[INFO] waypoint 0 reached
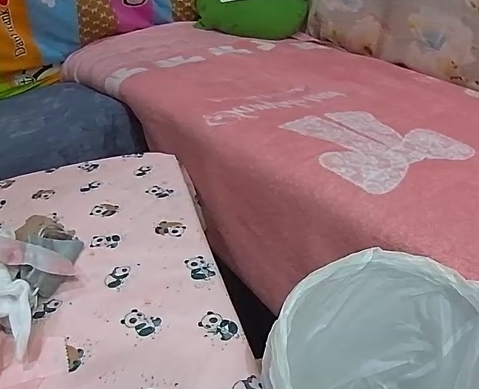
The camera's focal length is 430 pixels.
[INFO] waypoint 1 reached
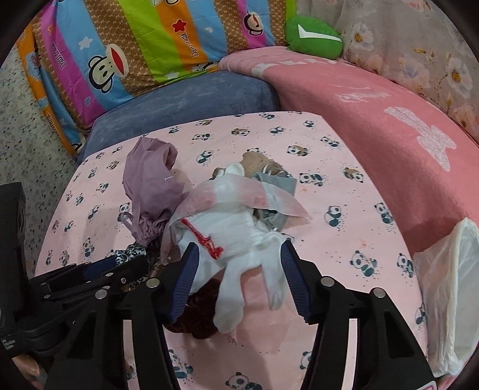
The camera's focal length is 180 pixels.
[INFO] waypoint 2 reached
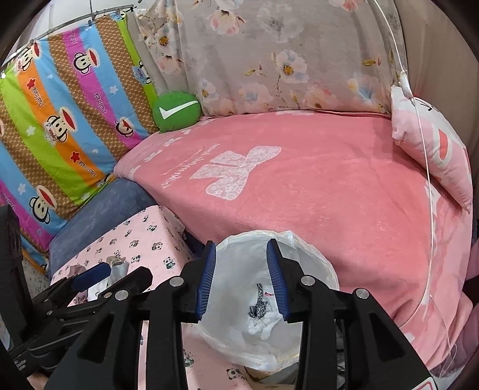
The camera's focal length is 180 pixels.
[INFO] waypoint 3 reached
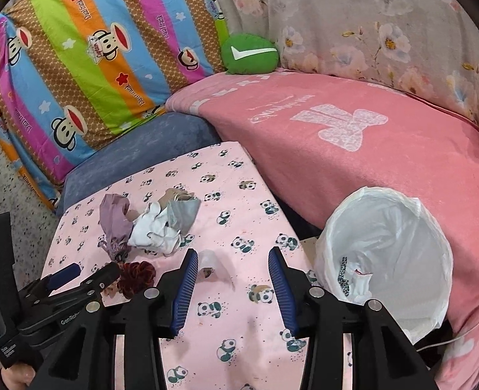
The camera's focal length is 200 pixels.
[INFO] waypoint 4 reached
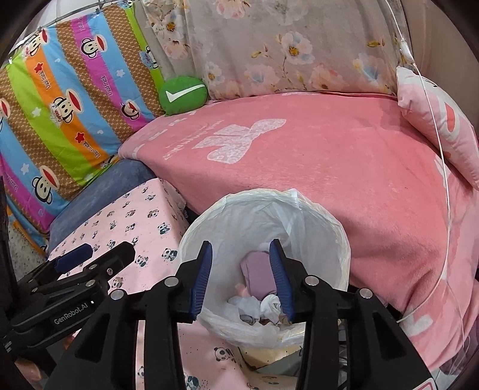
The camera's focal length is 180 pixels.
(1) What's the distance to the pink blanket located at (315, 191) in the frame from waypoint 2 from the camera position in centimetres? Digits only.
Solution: 40
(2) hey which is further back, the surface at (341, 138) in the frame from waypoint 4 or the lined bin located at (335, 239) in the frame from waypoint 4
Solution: surface at (341, 138) in the frame from waypoint 4
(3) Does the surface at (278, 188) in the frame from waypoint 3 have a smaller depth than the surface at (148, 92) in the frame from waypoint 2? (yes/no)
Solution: Yes.
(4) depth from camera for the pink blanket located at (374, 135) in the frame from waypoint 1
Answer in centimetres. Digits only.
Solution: 30
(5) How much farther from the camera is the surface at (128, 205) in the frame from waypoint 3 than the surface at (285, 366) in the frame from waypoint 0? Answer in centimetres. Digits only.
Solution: 10
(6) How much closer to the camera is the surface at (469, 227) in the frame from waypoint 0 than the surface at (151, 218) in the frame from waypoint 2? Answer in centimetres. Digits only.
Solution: 12
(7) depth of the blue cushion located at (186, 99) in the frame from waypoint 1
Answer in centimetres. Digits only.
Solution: 55
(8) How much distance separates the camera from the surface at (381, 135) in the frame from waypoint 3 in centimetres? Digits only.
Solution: 40
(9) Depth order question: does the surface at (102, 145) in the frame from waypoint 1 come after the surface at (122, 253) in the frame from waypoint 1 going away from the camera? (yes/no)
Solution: Yes.
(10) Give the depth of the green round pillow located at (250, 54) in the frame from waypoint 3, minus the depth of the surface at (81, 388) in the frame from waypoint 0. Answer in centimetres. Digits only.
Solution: 70
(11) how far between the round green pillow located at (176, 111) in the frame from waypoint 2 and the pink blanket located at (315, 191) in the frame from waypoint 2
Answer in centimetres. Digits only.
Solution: 111
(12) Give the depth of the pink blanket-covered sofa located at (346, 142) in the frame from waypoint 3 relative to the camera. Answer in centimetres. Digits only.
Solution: 40
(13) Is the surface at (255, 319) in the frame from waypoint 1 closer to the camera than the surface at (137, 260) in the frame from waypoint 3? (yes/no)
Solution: Yes.
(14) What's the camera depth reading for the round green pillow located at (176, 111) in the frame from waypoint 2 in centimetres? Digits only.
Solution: 111
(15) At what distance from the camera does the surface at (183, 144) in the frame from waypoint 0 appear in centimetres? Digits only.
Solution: 71
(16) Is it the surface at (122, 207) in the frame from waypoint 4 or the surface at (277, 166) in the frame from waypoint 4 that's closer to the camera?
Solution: surface at (277, 166) in the frame from waypoint 4
